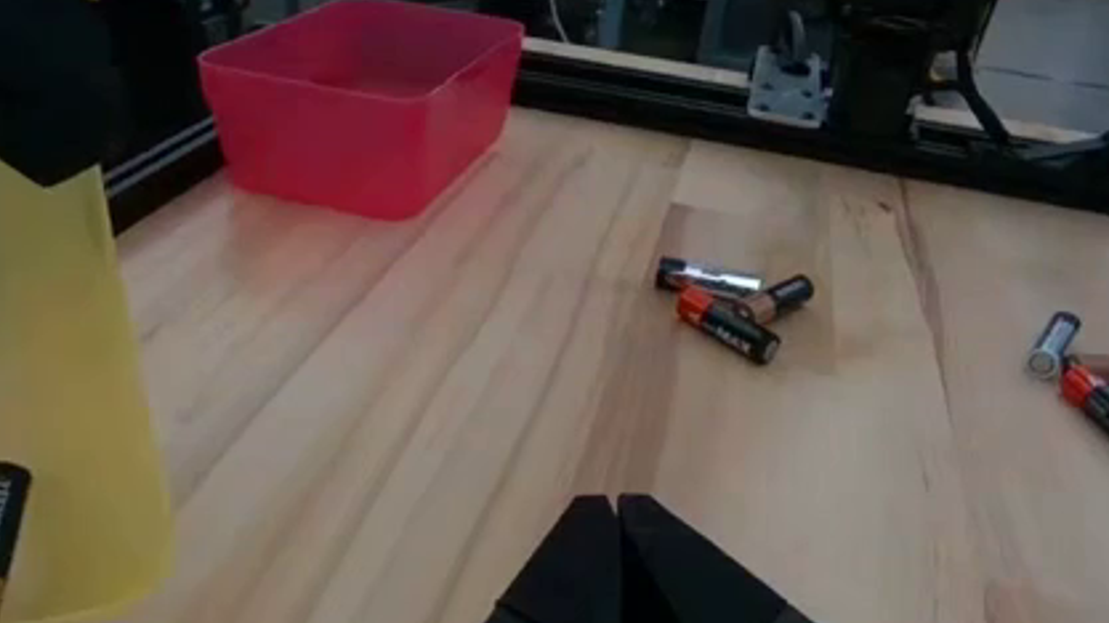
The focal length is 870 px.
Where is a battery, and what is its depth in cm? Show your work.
Pixel: (706, 310)
Edge pixels: (682, 296), (775, 352)
Size in the image = √((775 - 682)² + (352 - 296)²) = 109 px
Real size ≈ 5.0 cm
Distance = focal length × real size / size in the image = 870 × 5.0 / 109 = 39.9 cm
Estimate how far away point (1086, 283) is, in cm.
46.9
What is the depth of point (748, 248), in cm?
46.5
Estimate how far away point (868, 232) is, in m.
0.50
